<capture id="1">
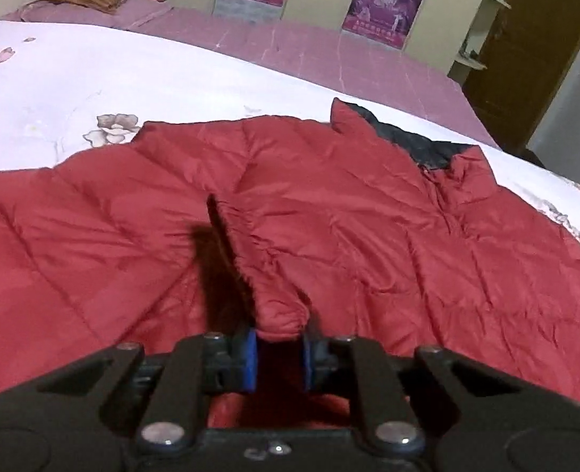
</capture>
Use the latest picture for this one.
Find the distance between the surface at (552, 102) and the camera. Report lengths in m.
2.81 m or so.
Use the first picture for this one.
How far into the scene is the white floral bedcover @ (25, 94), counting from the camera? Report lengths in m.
Roughly 0.37 m from the viewpoint.
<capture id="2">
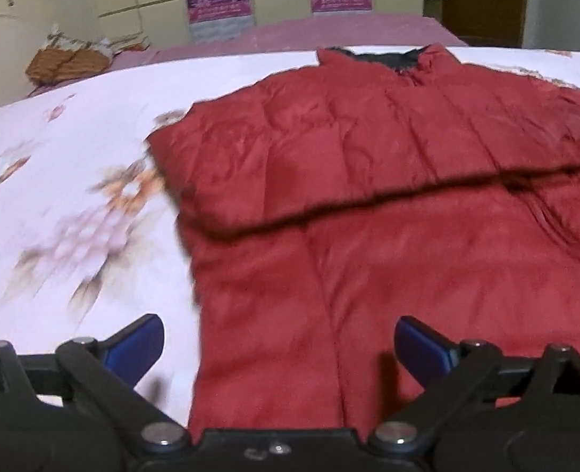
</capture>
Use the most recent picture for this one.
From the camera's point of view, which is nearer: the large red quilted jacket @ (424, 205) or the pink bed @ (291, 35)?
Closer: the large red quilted jacket
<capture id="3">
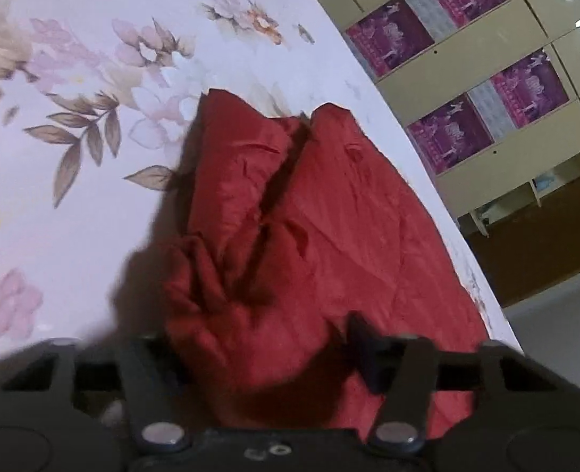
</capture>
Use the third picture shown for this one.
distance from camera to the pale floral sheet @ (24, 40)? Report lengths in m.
I'd estimate 0.13 m.
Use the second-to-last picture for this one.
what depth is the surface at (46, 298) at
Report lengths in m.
It's about 0.22 m away.
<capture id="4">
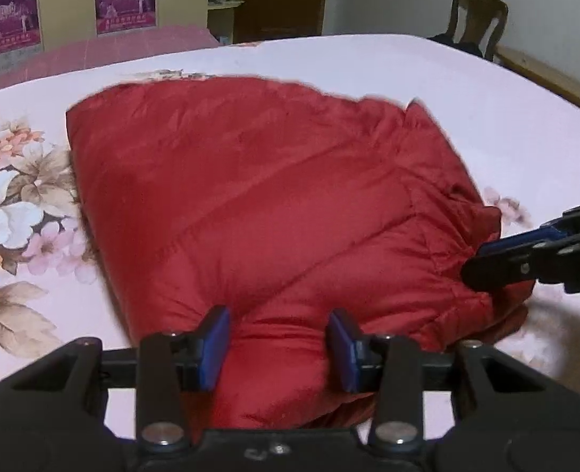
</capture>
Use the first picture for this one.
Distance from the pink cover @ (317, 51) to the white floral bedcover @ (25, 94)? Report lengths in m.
Approximately 1.38 m.
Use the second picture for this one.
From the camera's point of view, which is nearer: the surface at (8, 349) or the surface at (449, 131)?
The surface at (8, 349).
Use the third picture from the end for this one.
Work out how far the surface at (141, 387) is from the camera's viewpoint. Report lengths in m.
0.18 m.
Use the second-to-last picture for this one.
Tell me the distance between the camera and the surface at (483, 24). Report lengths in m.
Looks like 2.04 m.
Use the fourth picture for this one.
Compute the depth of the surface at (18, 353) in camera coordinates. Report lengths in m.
It's about 0.19 m away.
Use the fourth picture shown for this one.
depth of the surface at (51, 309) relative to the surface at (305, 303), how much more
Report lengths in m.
Roughly 0.05 m farther from the camera.
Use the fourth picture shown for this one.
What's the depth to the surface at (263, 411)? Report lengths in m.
Depth: 0.14 m.
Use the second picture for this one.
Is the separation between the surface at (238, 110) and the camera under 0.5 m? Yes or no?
Yes
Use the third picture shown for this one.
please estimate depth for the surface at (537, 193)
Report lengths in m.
The depth is 2.69 m.
